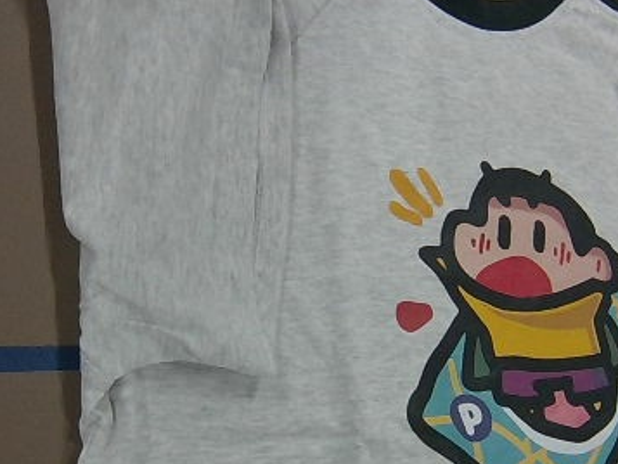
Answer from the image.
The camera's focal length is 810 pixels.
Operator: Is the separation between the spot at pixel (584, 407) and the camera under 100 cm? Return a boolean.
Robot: true
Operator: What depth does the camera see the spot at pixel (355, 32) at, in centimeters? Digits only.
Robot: 44.5
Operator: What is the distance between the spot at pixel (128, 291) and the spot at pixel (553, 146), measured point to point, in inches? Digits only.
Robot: 11.6
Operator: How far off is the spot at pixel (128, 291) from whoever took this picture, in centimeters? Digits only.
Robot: 32.3
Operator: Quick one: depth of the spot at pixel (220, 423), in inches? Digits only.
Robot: 13.1
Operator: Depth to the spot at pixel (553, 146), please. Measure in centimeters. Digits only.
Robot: 50.1
